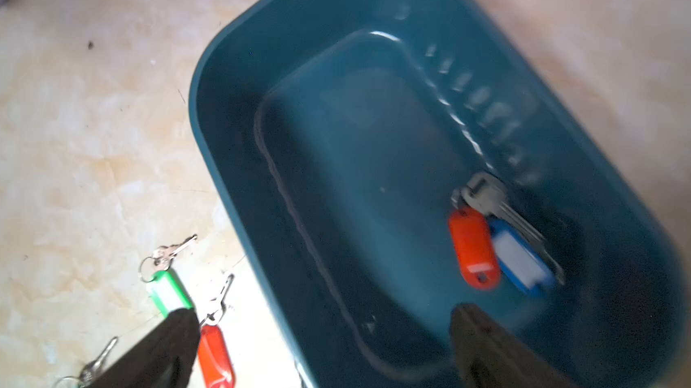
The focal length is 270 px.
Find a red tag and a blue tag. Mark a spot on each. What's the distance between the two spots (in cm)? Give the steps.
Red tag: at (471, 246), depth ≈ 17.3 cm
Blue tag: at (521, 259), depth ≈ 17.2 cm
Offset in the image plane ≈ 3.2 cm
Depth offset = 17.3 - 17.2 = 0.1 cm
Total distance = √(offset in the image plane² + depth offset²) = √(3.2² + 0.1²) = 3.2 cm
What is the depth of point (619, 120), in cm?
17.9
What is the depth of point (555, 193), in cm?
15.6
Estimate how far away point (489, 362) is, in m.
0.075
